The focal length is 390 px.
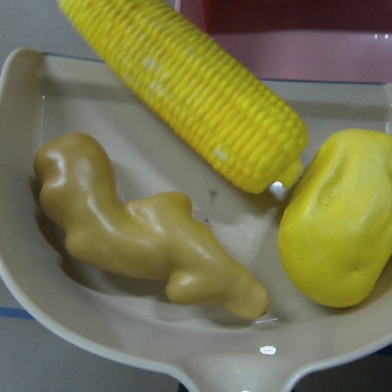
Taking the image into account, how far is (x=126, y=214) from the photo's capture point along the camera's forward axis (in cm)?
19.2

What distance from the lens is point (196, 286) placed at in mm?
184

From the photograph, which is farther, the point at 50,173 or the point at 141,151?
the point at 141,151

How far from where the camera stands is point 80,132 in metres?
0.23

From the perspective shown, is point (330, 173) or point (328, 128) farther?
point (328, 128)

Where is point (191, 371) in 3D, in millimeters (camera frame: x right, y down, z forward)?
(-2, 72, 159)

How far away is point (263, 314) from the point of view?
19.2 cm

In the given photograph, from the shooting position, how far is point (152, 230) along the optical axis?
18.6 centimetres

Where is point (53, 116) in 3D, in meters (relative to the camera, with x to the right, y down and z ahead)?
(-0.086, -0.048, 0.236)

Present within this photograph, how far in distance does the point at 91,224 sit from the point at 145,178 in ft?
0.18

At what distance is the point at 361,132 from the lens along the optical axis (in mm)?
196

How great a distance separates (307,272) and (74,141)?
13.6 centimetres

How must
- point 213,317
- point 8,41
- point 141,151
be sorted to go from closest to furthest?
point 213,317
point 141,151
point 8,41

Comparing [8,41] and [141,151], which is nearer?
[141,151]

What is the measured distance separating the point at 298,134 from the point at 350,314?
96 millimetres

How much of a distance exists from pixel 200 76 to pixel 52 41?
27.6cm

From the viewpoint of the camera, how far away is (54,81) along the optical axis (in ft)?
0.78

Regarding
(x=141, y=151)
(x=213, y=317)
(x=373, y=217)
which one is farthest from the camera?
(x=141, y=151)

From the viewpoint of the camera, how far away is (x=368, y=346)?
159mm

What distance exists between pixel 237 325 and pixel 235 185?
0.08 meters

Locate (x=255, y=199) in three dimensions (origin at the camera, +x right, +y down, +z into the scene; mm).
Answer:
(36, 2, 228)

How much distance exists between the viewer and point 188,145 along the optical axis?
9.26 inches

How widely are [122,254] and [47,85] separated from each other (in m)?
0.12
